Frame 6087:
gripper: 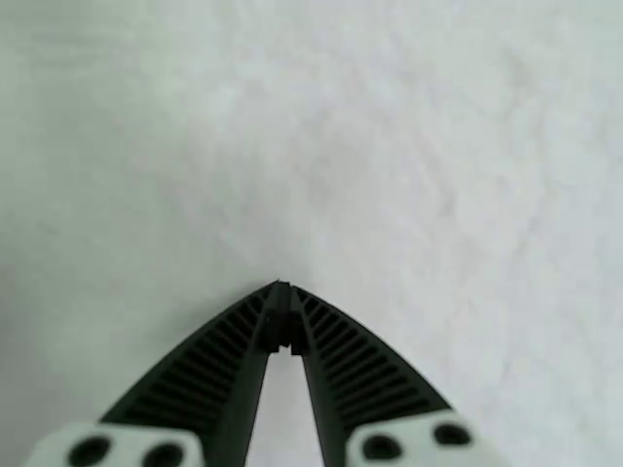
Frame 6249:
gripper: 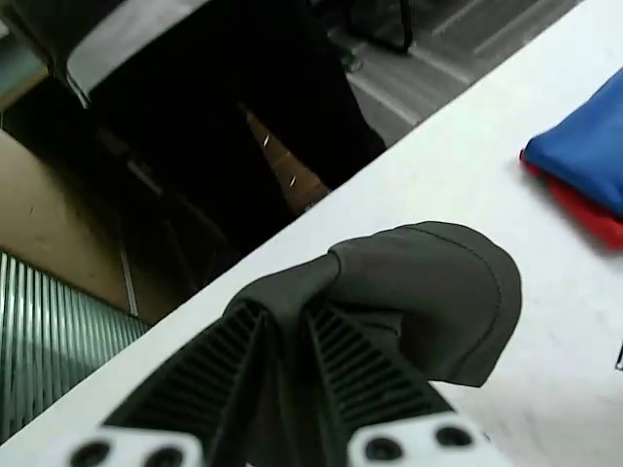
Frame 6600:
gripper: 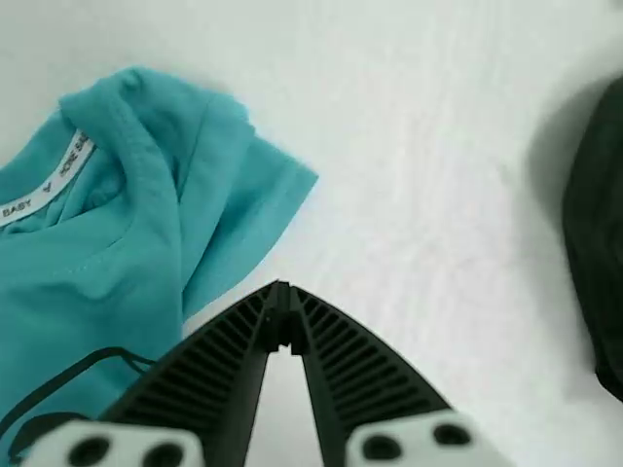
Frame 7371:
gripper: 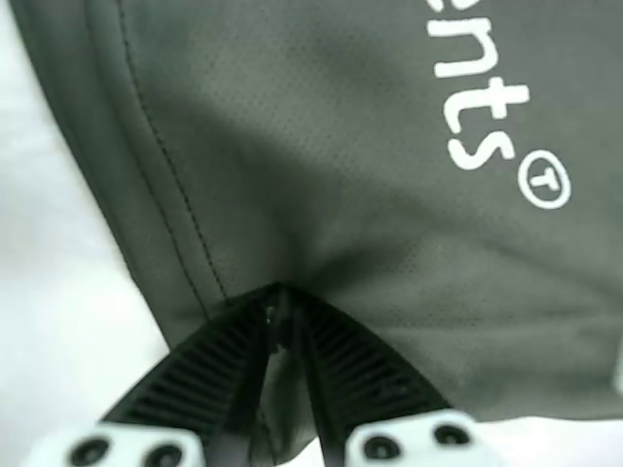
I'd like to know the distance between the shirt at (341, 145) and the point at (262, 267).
Approximately 3.9 cm.
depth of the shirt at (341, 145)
Approximately 10.1 cm.
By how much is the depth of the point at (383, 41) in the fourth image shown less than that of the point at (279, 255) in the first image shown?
3.0 cm.
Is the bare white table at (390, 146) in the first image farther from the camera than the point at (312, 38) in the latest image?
Yes.
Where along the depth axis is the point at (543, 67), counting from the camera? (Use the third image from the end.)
Approximately 49.2 cm.
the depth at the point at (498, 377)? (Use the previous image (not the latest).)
Approximately 21.8 cm.
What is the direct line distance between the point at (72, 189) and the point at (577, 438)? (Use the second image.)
Approximately 155.2 cm.
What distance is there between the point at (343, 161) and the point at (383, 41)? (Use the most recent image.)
Approximately 2.7 cm.
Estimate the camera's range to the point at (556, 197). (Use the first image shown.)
Approximately 11.9 cm.
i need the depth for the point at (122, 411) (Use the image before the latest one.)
Approximately 8.3 cm.
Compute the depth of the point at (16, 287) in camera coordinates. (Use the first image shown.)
Approximately 13.3 cm.
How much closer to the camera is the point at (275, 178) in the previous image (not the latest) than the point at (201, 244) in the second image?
152.4 cm.
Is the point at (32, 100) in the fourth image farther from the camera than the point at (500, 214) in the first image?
No.
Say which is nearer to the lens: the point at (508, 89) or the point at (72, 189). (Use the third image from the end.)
The point at (508, 89).
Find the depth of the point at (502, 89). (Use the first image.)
Approximately 11.6 cm.
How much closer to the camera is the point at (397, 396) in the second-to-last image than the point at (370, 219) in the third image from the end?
39.6 cm.
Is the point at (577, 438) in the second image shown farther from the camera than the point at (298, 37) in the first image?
Yes.
